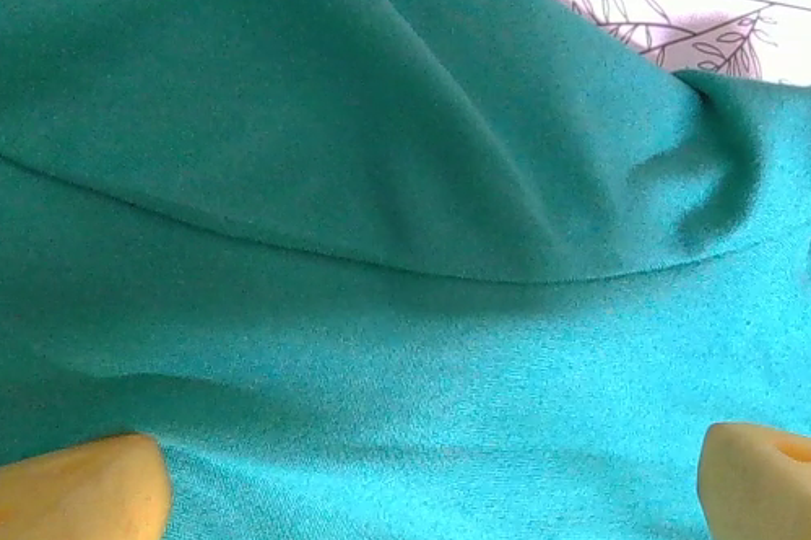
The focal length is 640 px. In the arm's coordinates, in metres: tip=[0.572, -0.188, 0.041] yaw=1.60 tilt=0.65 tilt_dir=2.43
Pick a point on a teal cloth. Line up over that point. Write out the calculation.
Teal cloth: pixel (272, 189)
Spot straight below the gripper: (404, 439)
Offset right in the picture ≈ -0.020 m
Offset up in the picture ≈ 0.041 m
Picture right, in the arm's axes = (cos(yaw), sin(yaw)) = (cos(1.60), sin(1.60)) = (-0.029, 1.000)
Picture up, in the arm's axes = (-sin(yaw), cos(yaw)) = (-1.000, -0.029)
Move = offset right · picture right + offset up · picture up = -0.020 · (-0.029, 1.000) + 0.041 · (-1.000, -0.029) = (-0.040, -0.021) m
Target = tip + move = (0.572, -0.188) + (-0.040, -0.021) = (0.532, -0.209) m
Length of the move = √((-0.040)² + (-0.021)²) = 0.045 m
Lined up before moving (within 0.02 m)? 0.045 ≥ 0.02, so no
